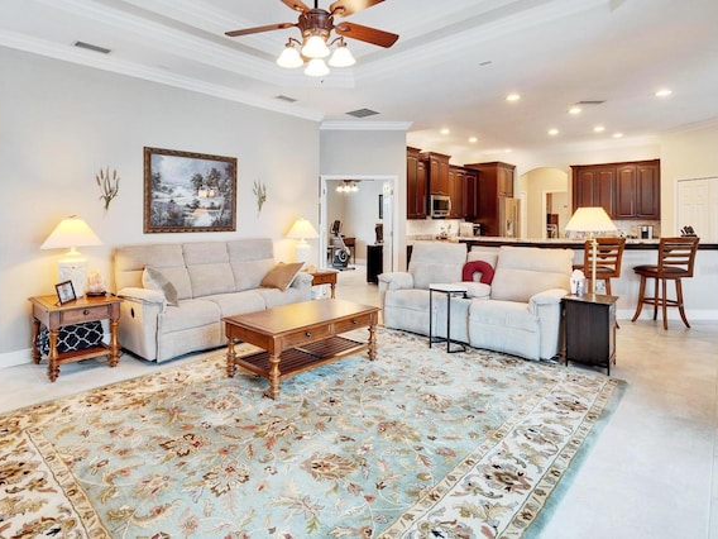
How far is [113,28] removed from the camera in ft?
12.0

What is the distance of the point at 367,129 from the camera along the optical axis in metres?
7.14

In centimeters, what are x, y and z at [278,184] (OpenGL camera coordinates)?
(-111, 117, -616)

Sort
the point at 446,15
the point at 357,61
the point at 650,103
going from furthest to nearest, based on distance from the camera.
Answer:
the point at 650,103
the point at 357,61
the point at 446,15

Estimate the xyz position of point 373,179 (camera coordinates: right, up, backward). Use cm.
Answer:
(23, 145, -722)

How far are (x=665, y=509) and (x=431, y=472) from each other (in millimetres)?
1032

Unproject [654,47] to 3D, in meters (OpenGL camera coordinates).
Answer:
(2.72, 2.05, -4.26)

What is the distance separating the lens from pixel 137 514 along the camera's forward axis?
1.93 m

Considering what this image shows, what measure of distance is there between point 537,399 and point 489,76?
11.2 feet

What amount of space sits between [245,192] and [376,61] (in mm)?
2262

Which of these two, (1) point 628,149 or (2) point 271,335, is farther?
(1) point 628,149

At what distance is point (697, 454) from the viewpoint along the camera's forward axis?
8.35ft

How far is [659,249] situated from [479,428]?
4.11 metres

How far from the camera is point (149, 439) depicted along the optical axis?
2.61 metres

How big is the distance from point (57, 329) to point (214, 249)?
1872 millimetres

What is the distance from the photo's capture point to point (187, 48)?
4216mm

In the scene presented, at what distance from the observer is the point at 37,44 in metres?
3.89

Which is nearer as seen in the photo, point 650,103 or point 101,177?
point 101,177

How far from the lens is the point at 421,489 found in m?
2.17

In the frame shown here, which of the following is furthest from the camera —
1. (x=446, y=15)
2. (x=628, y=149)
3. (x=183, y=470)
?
(x=628, y=149)

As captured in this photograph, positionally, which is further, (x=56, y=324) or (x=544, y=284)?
(x=544, y=284)

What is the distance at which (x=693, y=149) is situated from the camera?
305 inches

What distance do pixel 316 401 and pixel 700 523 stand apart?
2.15m
